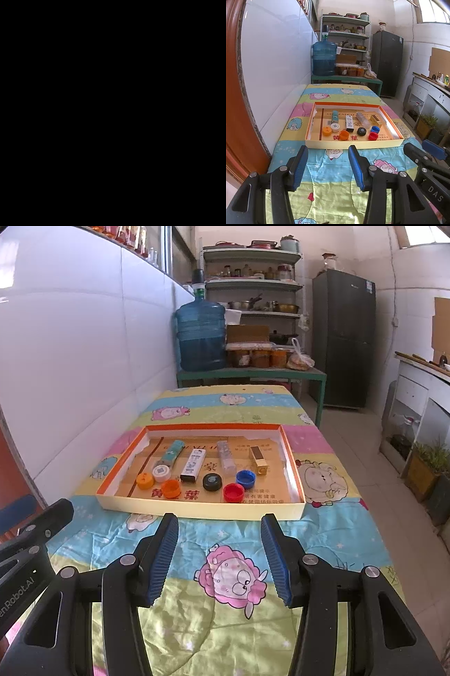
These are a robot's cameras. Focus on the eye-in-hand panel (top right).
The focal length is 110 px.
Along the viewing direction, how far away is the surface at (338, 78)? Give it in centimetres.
108.7
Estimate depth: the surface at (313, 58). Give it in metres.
1.011
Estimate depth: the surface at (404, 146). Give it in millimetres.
128
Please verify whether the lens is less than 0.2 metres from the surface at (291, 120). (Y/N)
N
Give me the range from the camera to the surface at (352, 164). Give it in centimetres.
9.4
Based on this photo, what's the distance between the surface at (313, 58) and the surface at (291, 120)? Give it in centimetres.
88.1
